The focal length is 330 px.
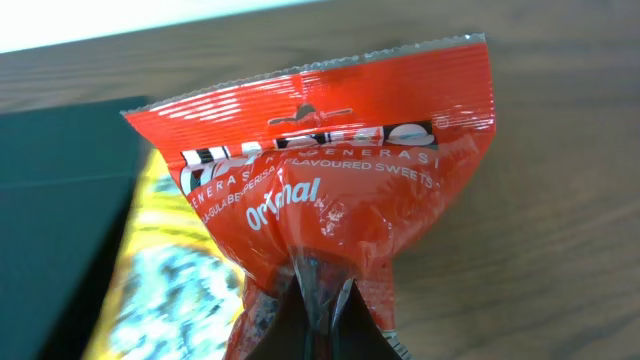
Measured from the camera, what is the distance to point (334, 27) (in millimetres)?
296

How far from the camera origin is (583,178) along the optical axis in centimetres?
22.5

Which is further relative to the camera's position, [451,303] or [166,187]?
[166,187]

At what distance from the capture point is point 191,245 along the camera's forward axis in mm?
210

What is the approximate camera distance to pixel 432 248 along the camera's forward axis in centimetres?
22.1

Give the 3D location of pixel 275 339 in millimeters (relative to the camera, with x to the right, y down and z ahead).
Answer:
(-8, 31, 61)

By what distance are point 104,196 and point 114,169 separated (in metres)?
0.025

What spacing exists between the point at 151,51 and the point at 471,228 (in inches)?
12.67

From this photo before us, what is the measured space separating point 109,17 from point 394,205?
0.375 meters

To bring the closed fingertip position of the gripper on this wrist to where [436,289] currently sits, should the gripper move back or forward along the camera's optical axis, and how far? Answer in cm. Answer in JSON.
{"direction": "forward", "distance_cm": 11.7}

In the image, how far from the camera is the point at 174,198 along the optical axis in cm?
22.7

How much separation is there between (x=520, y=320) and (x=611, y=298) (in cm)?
5.7

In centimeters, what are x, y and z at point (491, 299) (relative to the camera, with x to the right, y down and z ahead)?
(11.2, 7.7, 20.6)

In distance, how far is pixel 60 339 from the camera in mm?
219

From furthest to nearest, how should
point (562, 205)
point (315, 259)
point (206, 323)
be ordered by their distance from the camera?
point (562, 205), point (206, 323), point (315, 259)

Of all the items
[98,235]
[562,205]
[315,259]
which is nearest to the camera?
[315,259]

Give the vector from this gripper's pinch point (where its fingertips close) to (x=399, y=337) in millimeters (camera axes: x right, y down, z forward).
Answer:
(53, 66, 110)

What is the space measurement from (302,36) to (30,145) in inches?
10.36

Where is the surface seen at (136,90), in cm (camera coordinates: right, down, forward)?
(-16.6, -8.1, 29.7)

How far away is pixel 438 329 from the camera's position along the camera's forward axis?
204 millimetres

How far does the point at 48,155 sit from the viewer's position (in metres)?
0.281

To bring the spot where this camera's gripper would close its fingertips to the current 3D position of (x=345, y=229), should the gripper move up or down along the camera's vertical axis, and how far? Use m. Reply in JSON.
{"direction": "up", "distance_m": 0.023}

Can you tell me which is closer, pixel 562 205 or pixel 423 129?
pixel 423 129

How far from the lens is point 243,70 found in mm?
291

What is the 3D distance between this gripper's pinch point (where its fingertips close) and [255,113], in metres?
0.058

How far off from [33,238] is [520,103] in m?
0.390

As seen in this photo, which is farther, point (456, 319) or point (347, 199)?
point (456, 319)
